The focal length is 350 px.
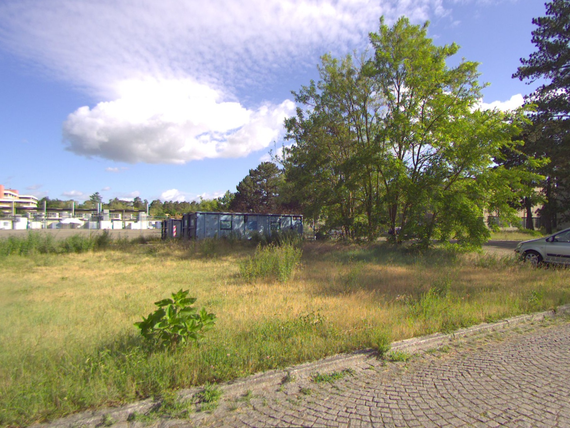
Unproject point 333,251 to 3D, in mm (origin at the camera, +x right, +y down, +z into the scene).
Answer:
(1902, 1390, 13550)

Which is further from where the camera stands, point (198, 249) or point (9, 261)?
point (198, 249)

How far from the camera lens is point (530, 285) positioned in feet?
21.9

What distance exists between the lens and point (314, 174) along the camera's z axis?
17.9 metres

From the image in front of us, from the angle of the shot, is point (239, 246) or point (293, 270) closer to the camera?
point (293, 270)

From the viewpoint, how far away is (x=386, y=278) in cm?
876

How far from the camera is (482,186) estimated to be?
1316 centimetres

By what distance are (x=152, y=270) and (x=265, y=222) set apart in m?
10.4

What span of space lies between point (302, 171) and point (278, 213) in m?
4.73

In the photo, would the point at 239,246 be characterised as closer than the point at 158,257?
No

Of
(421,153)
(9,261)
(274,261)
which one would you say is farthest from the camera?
(421,153)

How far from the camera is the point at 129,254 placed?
13149 millimetres

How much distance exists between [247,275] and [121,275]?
3374 millimetres

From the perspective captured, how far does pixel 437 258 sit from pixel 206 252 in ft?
27.8

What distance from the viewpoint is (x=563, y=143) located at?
26631 mm

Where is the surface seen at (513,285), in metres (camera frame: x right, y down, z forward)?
(5.18, 1.57, 7.77)

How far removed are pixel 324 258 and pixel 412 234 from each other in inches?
182

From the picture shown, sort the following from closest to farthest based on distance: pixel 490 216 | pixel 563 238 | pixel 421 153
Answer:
pixel 563 238 < pixel 490 216 < pixel 421 153

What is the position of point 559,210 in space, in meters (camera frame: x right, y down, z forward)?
(42.21, -0.46, 52.64)

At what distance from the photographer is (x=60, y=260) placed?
11.9 meters

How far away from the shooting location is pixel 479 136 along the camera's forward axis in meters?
11.5

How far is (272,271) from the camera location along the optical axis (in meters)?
8.81

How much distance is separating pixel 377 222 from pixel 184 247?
356 inches
